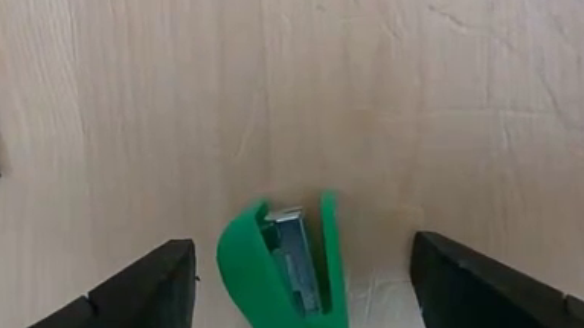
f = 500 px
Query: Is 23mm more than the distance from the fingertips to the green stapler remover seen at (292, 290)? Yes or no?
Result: yes
